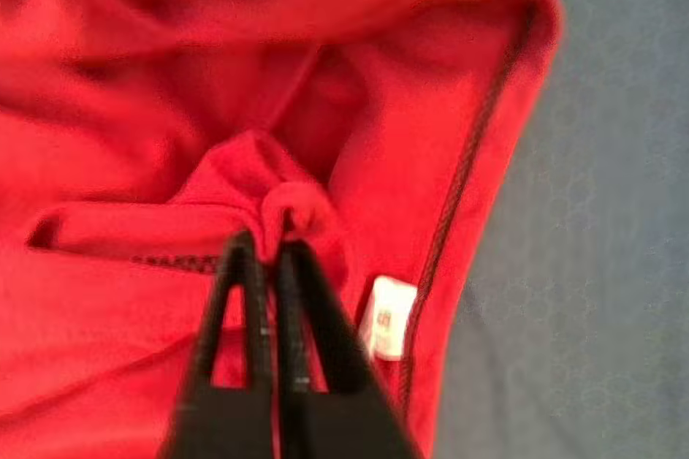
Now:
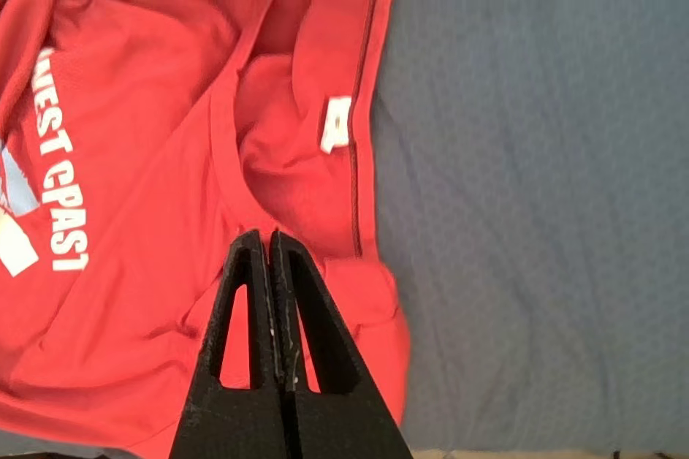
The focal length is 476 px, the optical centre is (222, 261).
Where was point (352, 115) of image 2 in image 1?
[417, 319]
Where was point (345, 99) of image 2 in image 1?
[407, 288]
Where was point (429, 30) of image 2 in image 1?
[574, 176]
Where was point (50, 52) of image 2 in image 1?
out of view
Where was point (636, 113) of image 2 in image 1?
out of view
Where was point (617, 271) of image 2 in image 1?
out of view
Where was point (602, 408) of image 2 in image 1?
out of view
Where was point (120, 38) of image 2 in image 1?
out of view
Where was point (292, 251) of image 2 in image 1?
on the gripper
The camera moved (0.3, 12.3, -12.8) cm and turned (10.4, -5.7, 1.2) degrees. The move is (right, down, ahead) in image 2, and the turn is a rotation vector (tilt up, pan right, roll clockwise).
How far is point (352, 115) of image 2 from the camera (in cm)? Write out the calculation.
In image 1: (417, 319)
Lens distortion: small
With the camera's turn undone = (417, 319) rotated by (-10.4, 5.7, -1.2) degrees = (487, 410)
Parallax in y = 410 - 115 = 295 px
Pixels from centre = 410 - 261 = 149 px
Depth = (focal length * move down - pixels from centre * move ahead) / parallax = (476 * 12.3 - 149 * (-12.8)) / 295 = (5854.8 - (-1907.2)) / 295 = 7762 / 295 = 26.3 cm
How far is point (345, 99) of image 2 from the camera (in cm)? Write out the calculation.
In image 1: (407, 288)
Lens distortion: small
With the camera's turn undone = (407, 288) rotated by (-10.4, 5.7, -1.2) degrees = (472, 375)
Parallax in y = 375 - 99 = 276 px
Pixels from centre = 375 - 261 = 114 px
Depth = (focal length * move down - pixels from centre * move ahead) / parallax = (476 * 12.3 - 114 * (-12.8)) / 276 = (5854.8 - (-1459.2)) / 276 = 7314 / 276 = 26.5 cm
